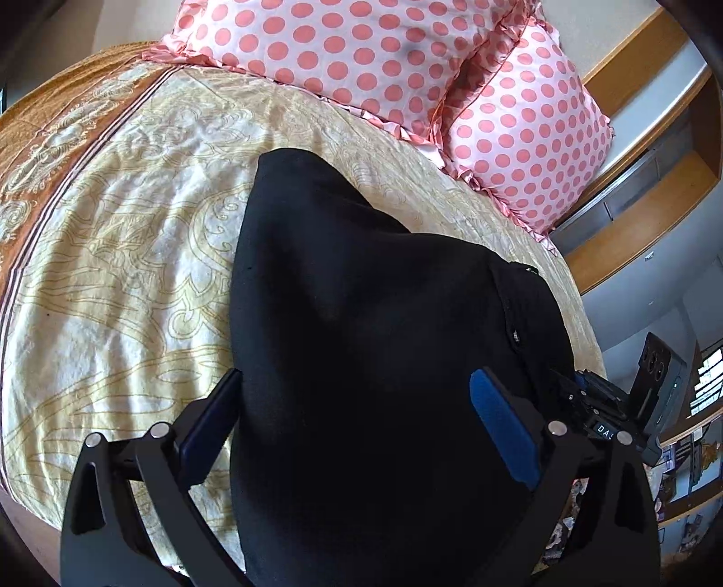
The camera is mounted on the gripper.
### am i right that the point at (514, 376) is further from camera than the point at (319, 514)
Yes

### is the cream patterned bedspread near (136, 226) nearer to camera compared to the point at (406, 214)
Yes

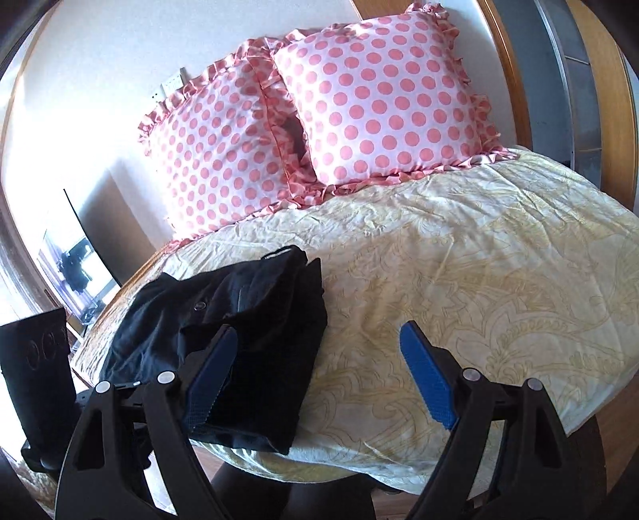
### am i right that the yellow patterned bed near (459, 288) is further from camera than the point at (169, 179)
No

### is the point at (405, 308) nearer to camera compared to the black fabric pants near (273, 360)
No

